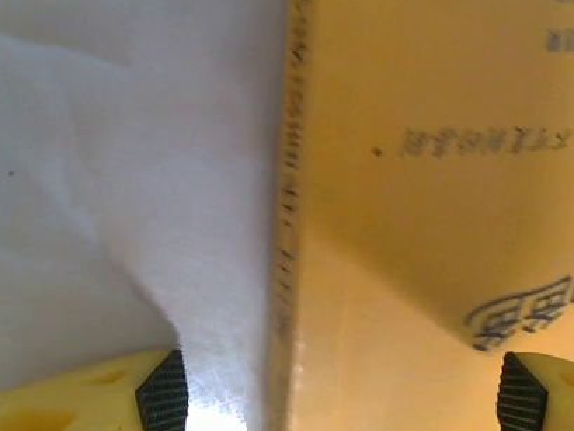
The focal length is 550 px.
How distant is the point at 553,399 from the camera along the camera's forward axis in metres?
0.072

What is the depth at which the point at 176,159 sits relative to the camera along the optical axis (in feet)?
0.269

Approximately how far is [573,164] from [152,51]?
8.0 cm

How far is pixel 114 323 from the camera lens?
0.089 m

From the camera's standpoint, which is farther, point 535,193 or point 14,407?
point 535,193

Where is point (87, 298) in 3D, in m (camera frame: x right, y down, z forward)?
(-0.030, 0.012, 0.086)

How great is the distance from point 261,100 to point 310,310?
36 mm

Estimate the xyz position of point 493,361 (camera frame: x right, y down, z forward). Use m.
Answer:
(0.044, 0.031, 0.116)

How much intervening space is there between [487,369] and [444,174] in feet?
0.161

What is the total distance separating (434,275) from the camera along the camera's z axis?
10.0cm

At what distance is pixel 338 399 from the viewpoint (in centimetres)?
10.4

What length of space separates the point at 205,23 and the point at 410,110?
0.033m

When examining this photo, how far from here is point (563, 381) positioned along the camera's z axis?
0.077 metres

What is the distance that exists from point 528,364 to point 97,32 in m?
0.077

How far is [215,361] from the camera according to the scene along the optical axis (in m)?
0.098

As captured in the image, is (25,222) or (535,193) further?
(535,193)

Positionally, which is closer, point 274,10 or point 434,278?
point 274,10

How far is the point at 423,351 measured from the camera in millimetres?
107

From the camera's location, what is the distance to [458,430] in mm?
121

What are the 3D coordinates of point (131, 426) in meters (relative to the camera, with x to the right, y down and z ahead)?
(-0.020, 0.027, 0.076)

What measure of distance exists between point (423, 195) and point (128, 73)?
0.050 meters
